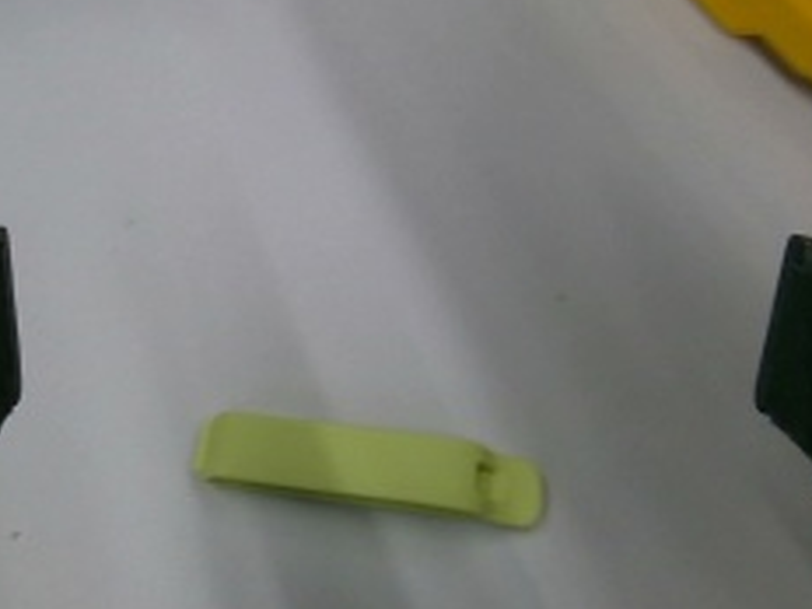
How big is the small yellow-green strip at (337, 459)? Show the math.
Physical span ≈ 6.8 cm
Endpoints: (200, 438), (542, 491)
Span in pixels = √((542 - 200)² + (491 - 438)²) = 346 px
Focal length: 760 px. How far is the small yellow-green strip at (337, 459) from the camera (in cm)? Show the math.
Distance from the camera = focal length · physical span / span in pixels = 760 · 6.8 / 346 = 14.9 cm
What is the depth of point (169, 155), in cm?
20.2
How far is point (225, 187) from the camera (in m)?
0.196
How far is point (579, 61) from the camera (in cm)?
21.3
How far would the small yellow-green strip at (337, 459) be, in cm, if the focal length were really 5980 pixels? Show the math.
Distance from the camera = focal length · physical span / span in pixels = 5980 · 6.8 / 346 = 117.5 cm
